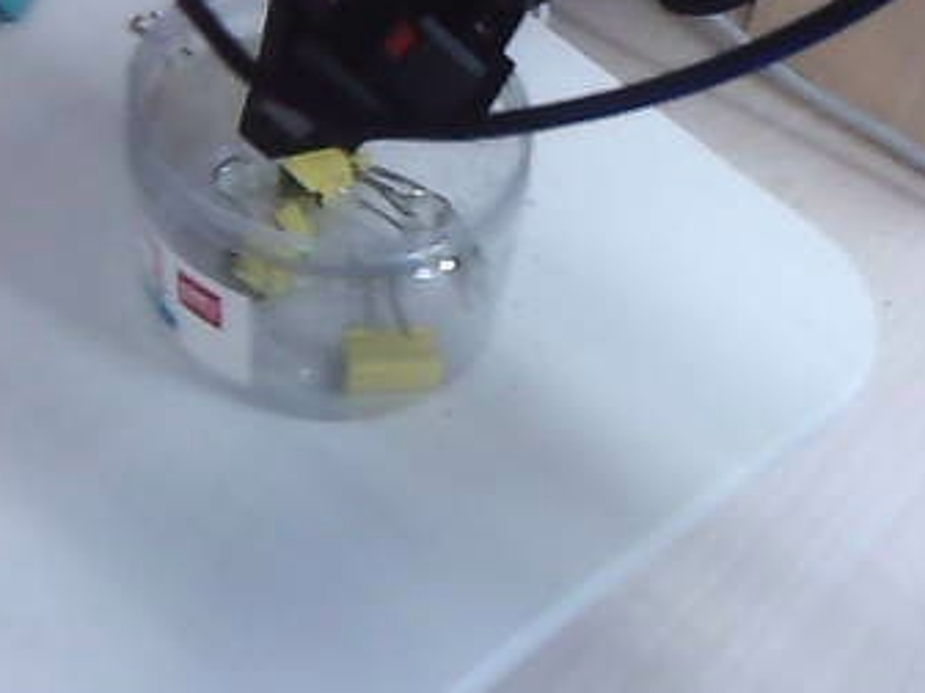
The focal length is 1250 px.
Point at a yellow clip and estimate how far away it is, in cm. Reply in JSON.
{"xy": [384, 361], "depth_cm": 33.0}
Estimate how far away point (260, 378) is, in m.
0.332
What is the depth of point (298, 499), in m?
0.319
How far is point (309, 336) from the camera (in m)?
0.317
